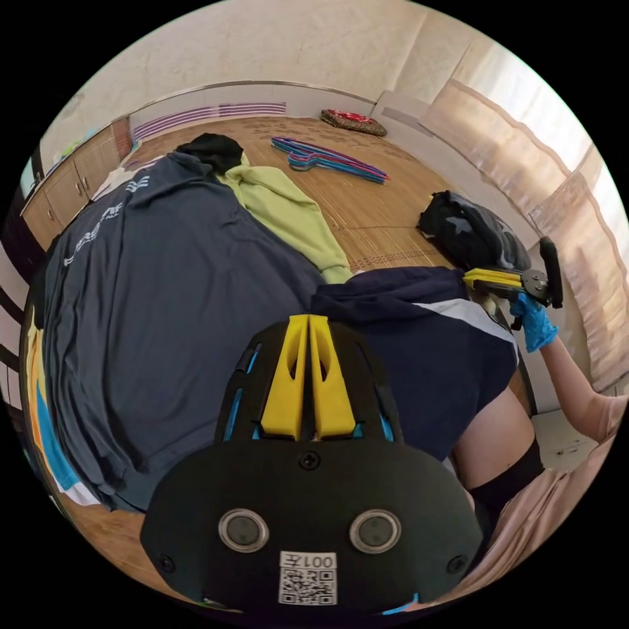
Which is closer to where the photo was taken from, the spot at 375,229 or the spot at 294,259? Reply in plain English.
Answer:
Comparing the spot at 375,229 with the spot at 294,259, the nearer to the camera is the spot at 294,259.
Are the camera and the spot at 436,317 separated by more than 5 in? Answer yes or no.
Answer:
yes
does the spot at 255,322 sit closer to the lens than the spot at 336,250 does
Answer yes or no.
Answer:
yes
